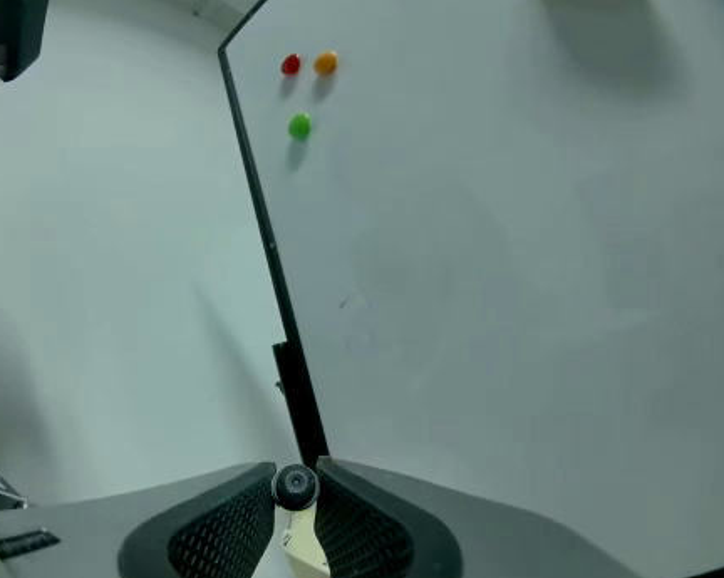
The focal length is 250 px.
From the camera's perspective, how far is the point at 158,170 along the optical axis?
0.605m

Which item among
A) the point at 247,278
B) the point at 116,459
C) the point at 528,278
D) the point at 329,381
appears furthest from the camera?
the point at 247,278

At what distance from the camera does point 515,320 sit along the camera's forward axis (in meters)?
0.175

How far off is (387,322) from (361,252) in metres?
0.067

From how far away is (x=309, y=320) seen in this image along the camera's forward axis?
0.262 metres

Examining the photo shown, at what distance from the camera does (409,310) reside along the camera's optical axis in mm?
212

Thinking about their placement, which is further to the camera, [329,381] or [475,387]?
[329,381]

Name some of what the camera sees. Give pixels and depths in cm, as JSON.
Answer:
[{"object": "holder", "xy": [299, 552], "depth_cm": 15.2}, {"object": "whiteboard", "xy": [518, 242], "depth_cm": 17.5}]

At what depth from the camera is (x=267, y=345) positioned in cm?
76.5

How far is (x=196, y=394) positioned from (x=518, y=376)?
2.156ft

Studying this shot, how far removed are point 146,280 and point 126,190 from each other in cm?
28.1

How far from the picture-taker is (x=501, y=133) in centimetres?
17.7

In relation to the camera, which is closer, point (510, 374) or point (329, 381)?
point (510, 374)

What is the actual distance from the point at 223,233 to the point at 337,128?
669mm

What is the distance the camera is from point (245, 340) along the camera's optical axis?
69.9cm

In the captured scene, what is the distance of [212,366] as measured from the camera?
57.4cm

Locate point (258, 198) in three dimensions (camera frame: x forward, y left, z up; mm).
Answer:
(296, 123, 117)

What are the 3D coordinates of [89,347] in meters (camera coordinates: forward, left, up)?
(0.328, 0.561, -0.101)
